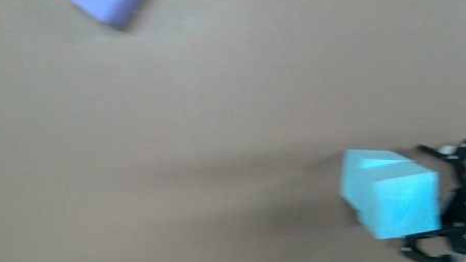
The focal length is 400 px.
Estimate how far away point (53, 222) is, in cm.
49.4
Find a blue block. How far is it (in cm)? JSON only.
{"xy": [399, 204], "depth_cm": 38.6}
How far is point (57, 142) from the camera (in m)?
0.473
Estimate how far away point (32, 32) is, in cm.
44.6
